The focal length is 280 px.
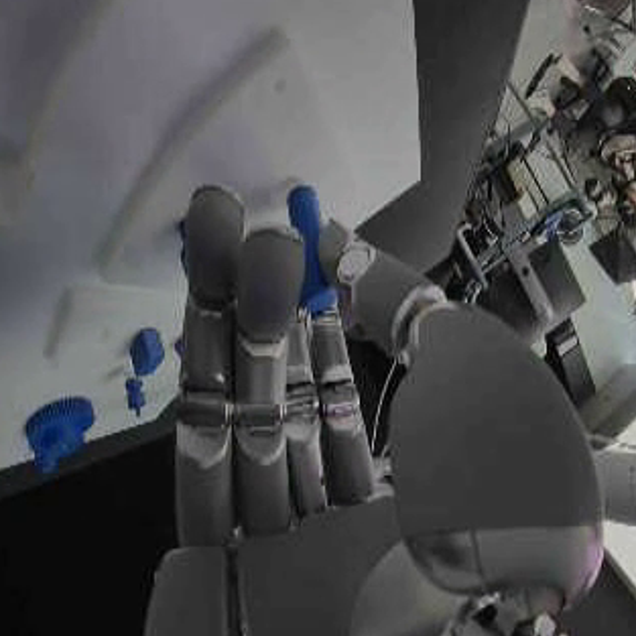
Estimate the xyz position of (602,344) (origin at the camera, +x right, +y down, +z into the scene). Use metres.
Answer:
(3.734, 0.212, 2.320)

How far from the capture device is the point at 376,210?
9.12 inches

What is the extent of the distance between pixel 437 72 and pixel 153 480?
3.070 ft

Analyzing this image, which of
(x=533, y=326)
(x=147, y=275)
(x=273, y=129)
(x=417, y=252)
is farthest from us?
(x=533, y=326)

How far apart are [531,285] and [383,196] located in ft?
4.097

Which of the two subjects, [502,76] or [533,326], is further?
[533,326]

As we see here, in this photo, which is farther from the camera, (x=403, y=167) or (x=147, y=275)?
(x=403, y=167)

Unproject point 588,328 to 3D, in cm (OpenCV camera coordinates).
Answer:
(352.8, 3.8, 244.5)

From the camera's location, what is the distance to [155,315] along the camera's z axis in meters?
0.170

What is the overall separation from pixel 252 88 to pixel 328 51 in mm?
32

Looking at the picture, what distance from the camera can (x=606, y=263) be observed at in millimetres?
1823

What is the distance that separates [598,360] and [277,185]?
14.356 feet

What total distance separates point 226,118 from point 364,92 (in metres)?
0.066

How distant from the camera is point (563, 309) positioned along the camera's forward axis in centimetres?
98.0

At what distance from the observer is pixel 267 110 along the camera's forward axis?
0.103 m

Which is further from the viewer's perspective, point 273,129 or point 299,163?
point 299,163

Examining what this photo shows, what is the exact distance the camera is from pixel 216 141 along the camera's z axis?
0.102 m

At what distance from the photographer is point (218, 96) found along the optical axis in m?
0.087

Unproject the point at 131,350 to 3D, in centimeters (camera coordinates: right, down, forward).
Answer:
(-13.3, 1.6, 17.2)

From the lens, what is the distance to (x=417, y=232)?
0.351 m

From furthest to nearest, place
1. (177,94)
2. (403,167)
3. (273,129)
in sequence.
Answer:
(403,167) → (273,129) → (177,94)

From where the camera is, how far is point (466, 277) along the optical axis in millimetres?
1247

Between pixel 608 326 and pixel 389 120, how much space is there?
4282mm
